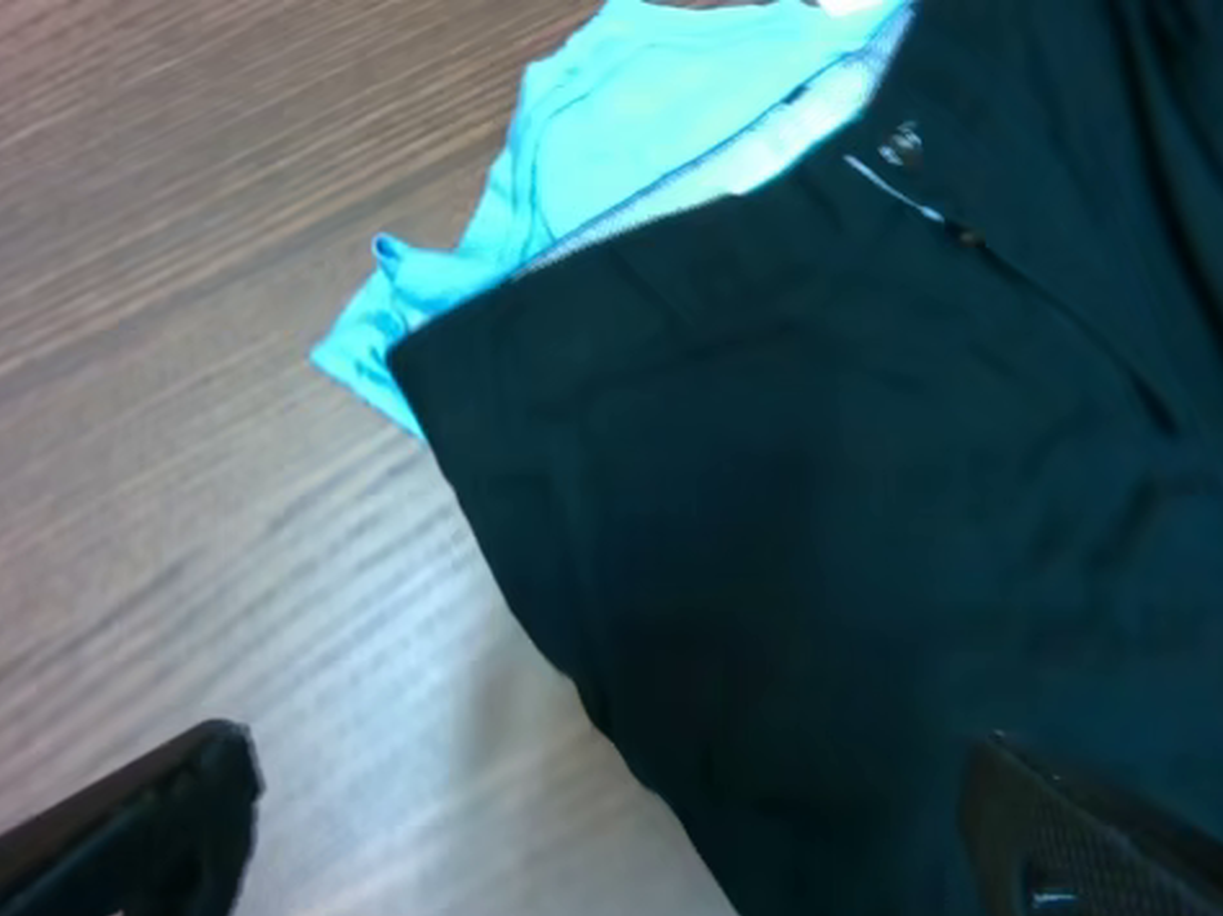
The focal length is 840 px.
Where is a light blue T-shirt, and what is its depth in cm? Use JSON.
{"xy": [615, 130], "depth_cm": 31.5}
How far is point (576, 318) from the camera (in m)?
0.29
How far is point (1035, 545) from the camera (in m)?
0.30
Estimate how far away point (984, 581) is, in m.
0.29
